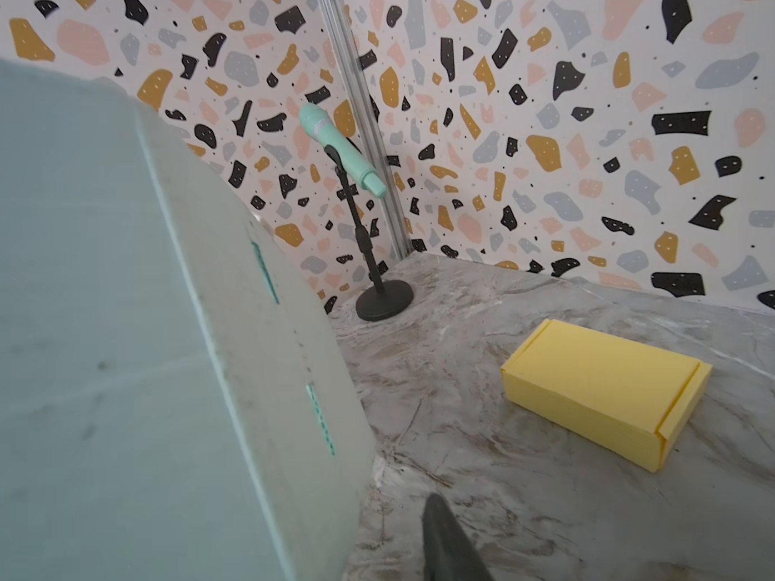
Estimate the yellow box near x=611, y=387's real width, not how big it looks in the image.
10.8 cm.

